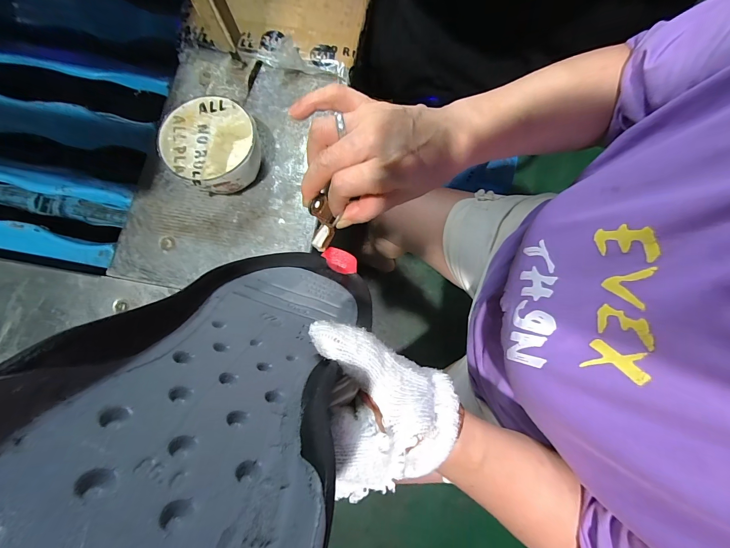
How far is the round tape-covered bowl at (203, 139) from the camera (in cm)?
38.1
